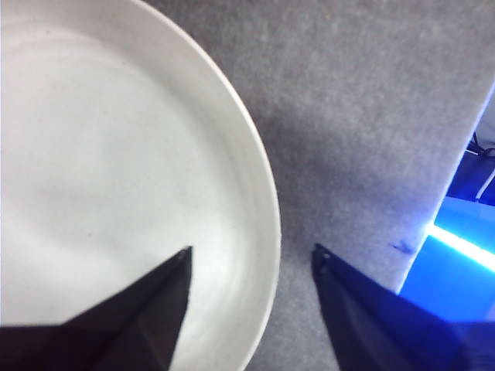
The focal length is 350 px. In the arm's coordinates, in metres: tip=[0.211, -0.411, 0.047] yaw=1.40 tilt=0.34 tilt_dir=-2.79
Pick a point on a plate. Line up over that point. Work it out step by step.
Plate: at (116, 178)
Where the gripper would land: (266, 252)
Offset right in the image ≈ -0.071 m
Offset up in the image ≈ 0.031 m
Image right, in the arm's axes = (cos(yaw), sin(yaw)) = (cos(1.40), sin(1.40)) = (0.170, 0.985)
Image up, in the arm's axes = (-sin(yaw), cos(yaw)) = (-0.985, 0.170)
Move = offset right · image right + offset up · image up = -0.071 · (0.170, 0.985) + 0.031 · (-0.985, 0.170) = (-0.043, -0.065) m
Target = tip + move = (0.211, -0.411) + (-0.043, -0.065) = (0.168, -0.476) m
Length of the move = √((-0.043)² + (-0.065)²) = 0.078 m
Lined up before moving (within 0.02 m)? 0.078 ≥ 0.02, so no
